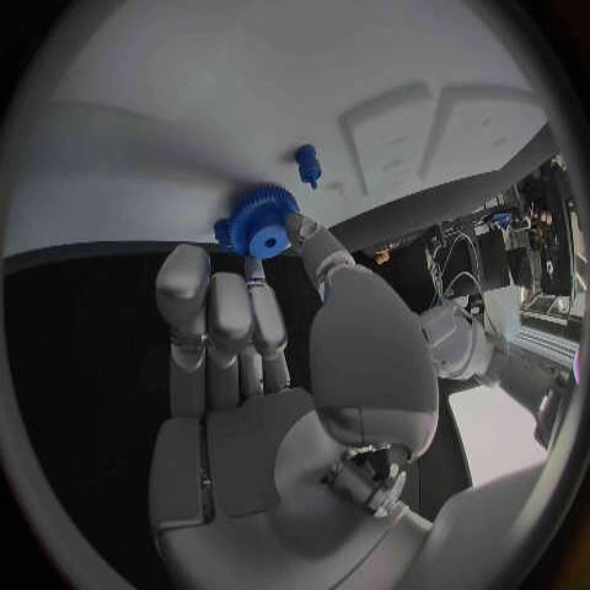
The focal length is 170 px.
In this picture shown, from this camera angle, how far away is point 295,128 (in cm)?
7.0

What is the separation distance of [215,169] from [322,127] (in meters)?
0.063

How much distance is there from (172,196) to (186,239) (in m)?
0.067

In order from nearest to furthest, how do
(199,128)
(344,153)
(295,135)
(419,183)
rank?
(199,128) < (295,135) < (344,153) < (419,183)

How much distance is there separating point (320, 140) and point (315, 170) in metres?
0.016

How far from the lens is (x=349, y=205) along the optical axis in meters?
0.187

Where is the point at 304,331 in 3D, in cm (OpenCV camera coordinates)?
(9.3, 19.0, 108.2)

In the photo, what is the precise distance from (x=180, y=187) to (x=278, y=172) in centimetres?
6.5

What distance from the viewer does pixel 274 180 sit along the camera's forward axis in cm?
10.8

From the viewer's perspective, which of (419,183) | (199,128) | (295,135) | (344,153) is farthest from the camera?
(419,183)

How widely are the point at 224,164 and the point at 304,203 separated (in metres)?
0.093

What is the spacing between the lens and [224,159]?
7.6 cm

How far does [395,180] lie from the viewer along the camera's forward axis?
0.131 meters

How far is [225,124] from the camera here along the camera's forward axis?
0.184 ft

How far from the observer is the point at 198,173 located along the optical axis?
78 millimetres

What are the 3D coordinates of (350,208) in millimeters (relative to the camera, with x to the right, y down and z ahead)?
(78, -90, 195)

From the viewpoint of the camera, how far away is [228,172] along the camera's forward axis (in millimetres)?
87

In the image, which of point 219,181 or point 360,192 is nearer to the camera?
point 219,181

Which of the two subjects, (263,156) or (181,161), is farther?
(263,156)

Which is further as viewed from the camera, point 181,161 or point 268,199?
point 268,199

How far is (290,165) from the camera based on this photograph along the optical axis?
0.098 meters

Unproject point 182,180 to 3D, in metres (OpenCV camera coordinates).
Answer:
(-0.063, -0.054, 0.076)

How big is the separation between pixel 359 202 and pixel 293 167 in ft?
0.388
